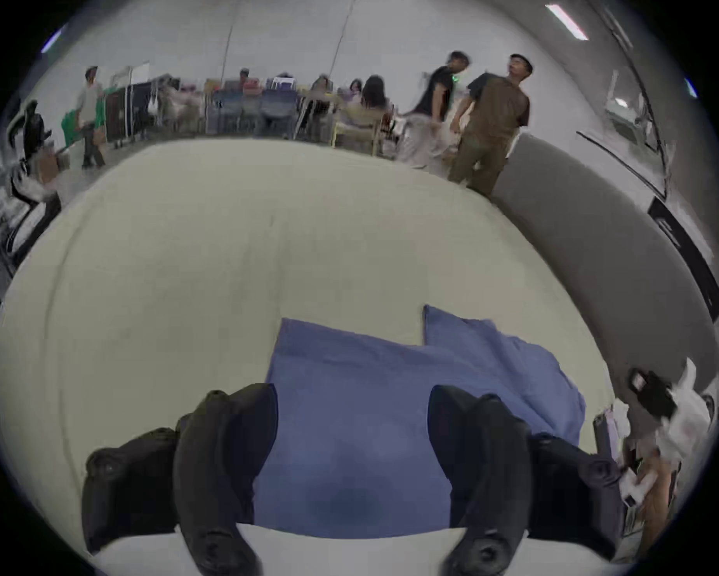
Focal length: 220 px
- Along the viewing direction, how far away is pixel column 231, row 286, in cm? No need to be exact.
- approx. 27 cm
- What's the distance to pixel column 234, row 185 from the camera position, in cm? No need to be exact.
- approx. 44 cm
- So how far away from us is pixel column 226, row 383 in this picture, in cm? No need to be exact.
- approx. 19 cm
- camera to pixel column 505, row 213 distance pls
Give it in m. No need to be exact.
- approx. 1.04 m
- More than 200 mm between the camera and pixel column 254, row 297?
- yes
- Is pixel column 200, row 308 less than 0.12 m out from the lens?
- no
